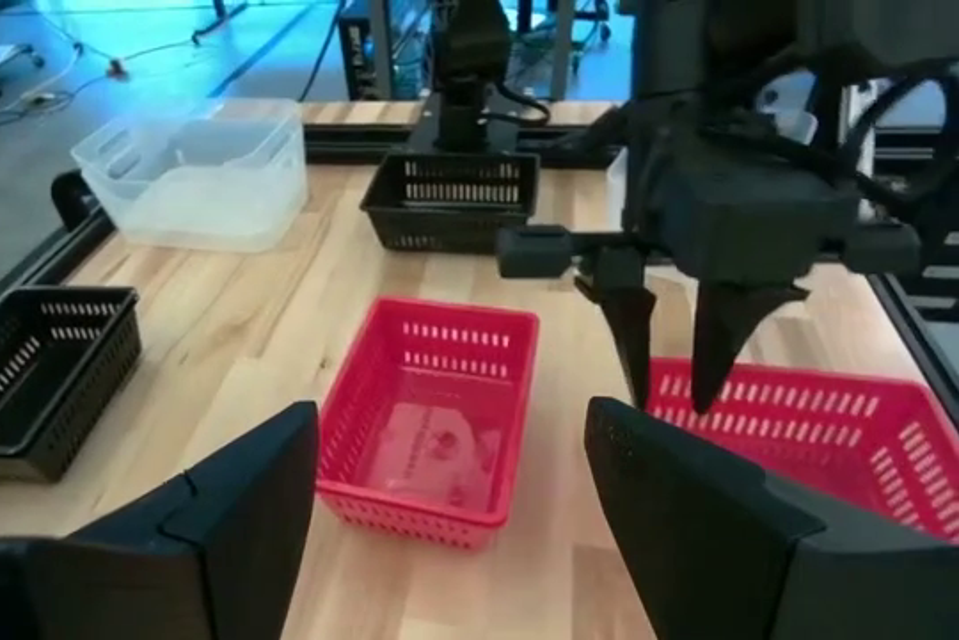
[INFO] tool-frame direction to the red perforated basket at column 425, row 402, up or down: down
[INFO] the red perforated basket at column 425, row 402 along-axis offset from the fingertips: 27 centimeters
